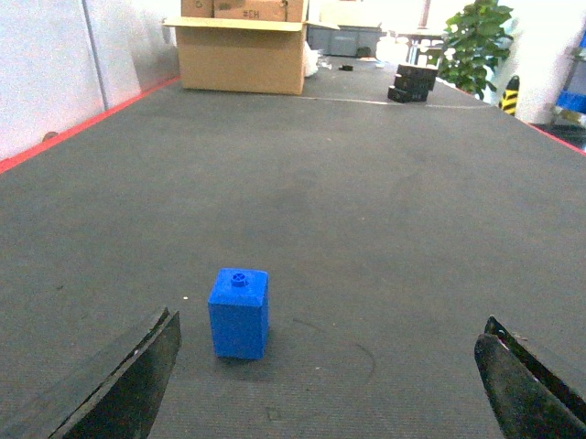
**Compare the depth of point <511, 238> and the blue block at pixel <239, 313>; which is closer to the camera? Tell me briefly.**
the blue block at pixel <239, 313>

**Compare the depth of point <77, 48> and point <217, 373>; which is closer to the camera? Tell me briefly.**
point <217, 373>

**Compare the depth of point <326, 257> and point <122, 36>; which is closer to the camera? Tell me briefly.**
point <326, 257>

